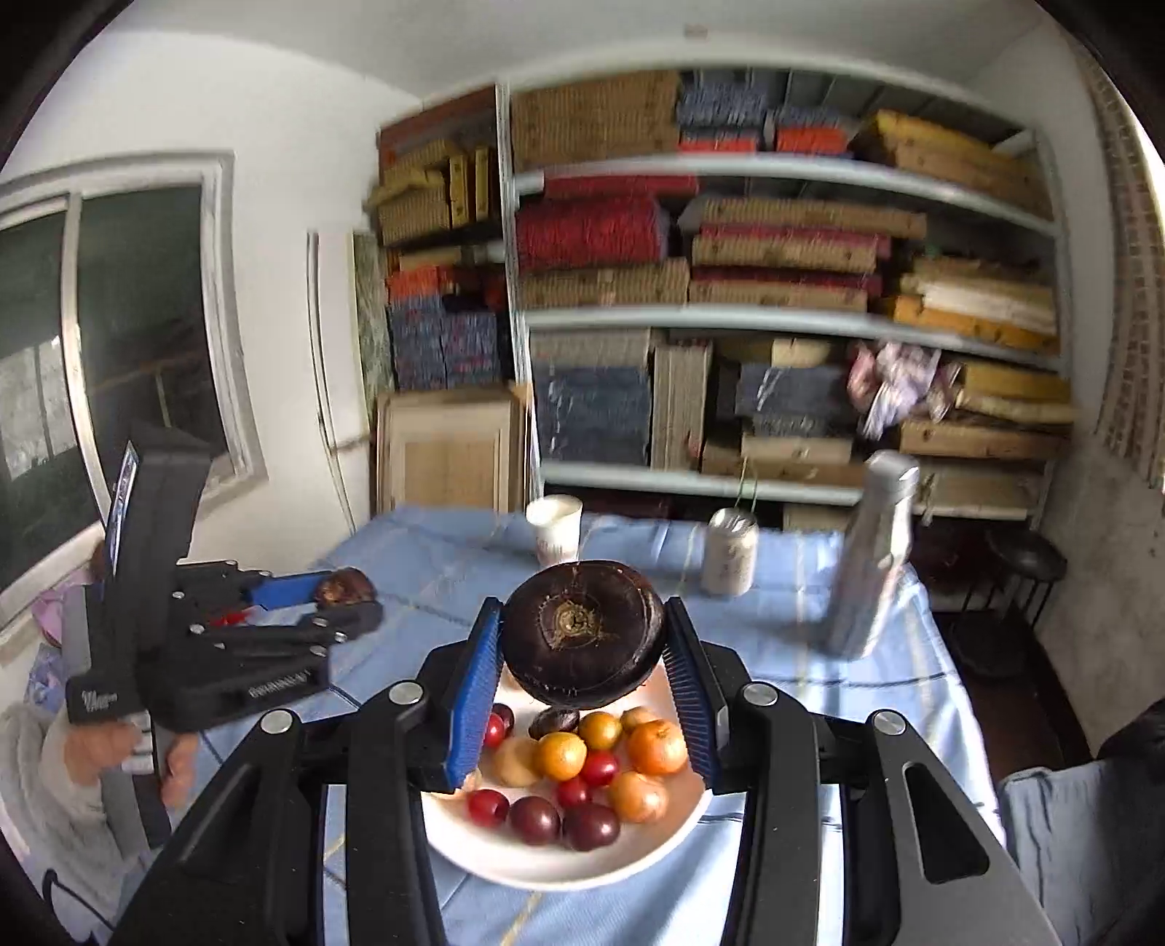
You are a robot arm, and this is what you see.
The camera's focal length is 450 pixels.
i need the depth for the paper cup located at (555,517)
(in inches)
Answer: 23.1
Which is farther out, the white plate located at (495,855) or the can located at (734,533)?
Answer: can
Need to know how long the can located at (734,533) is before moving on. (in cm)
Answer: 10.6
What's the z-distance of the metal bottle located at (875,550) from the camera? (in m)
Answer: 0.350
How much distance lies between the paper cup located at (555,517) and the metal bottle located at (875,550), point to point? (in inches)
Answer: 15.3
